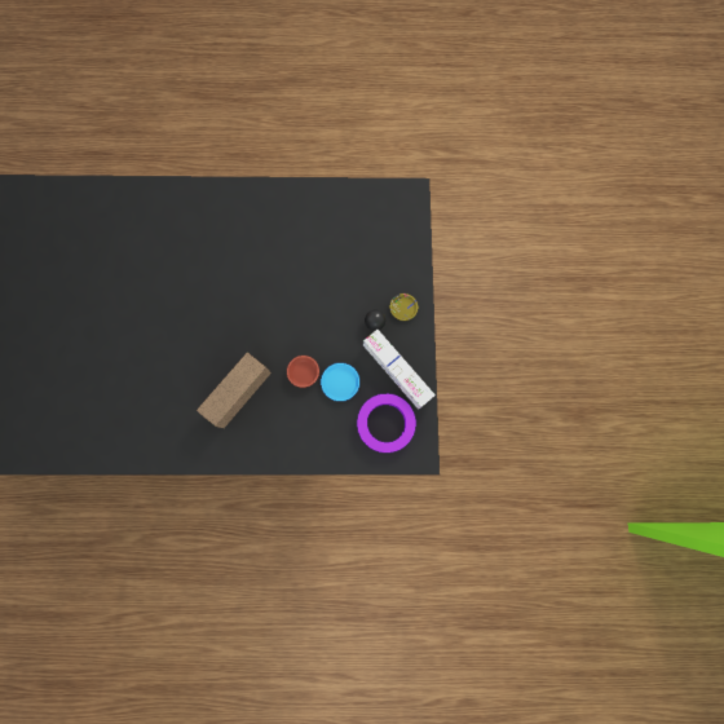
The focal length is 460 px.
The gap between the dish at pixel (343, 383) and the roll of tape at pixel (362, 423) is 2.8 cm.
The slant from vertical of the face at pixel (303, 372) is 90 deg.
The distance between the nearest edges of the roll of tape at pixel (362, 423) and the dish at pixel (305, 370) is 10.5 cm.
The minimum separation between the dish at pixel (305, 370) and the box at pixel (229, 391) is 3.4 cm.
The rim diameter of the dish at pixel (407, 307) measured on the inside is 5.2 cm.
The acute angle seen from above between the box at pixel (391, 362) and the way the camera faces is 44 deg.
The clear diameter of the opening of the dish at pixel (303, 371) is 5.8 cm.
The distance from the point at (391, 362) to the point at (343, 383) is 10.7 cm.
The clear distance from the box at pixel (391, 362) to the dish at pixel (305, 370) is 10.1 cm.
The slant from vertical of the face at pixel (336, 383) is 90 deg.
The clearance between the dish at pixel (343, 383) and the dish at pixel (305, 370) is 0.8 cm.
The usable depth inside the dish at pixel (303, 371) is 1.5 cm.
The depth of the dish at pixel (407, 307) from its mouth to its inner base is 0.7 cm.
